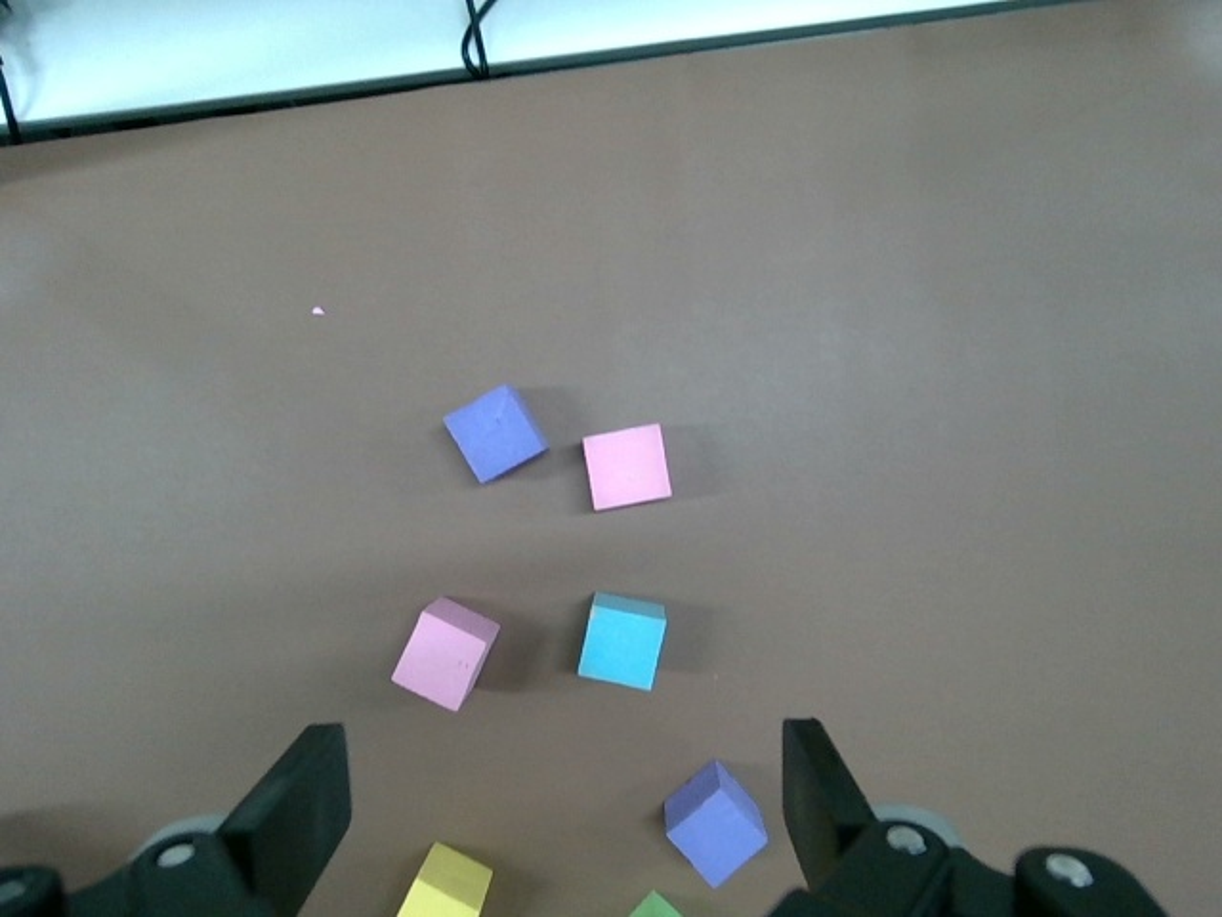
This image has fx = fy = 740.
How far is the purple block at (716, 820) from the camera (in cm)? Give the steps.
Physical span: about 7.2 cm
Endpoints: (680, 851), (748, 795)
Span in pixels = sqrt((748 - 680)^2 + (851 - 795)^2) = 88 px
Depth = focal length * physical span / span in pixels = 740 * 7.2 / 88 = 60.5 cm
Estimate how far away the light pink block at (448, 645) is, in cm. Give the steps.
Physical span: about 7.8 cm
Endpoints: (425, 696), (467, 608)
Span in pixels = sqrt((467 - 425)^2 + (696 - 608)^2) = 98 px
Depth = focal length * physical span / span in pixels = 740 * 7.8 / 98 = 58.9 cm
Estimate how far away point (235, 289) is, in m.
0.659
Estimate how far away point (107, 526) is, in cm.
66.3
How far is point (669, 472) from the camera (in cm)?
64.8
